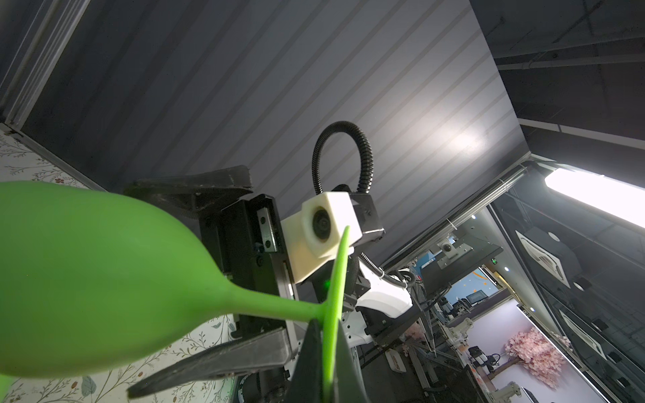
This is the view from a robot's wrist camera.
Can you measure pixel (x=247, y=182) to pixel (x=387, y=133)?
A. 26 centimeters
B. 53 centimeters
B. 53 centimeters
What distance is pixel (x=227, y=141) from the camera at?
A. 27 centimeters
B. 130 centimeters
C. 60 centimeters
C. 60 centimeters
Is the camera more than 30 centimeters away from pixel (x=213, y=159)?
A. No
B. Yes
B. Yes
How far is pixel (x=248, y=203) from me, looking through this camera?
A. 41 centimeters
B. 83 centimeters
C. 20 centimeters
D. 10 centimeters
C. 20 centimeters
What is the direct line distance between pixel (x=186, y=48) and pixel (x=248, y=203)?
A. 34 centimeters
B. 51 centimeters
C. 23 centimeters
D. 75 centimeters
B. 51 centimeters
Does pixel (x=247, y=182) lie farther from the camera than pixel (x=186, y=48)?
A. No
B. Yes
A. No
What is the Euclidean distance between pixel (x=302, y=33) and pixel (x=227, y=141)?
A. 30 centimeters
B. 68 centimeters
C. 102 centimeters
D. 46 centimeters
A. 30 centimeters
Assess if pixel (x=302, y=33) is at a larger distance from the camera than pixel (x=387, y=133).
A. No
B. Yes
A. No
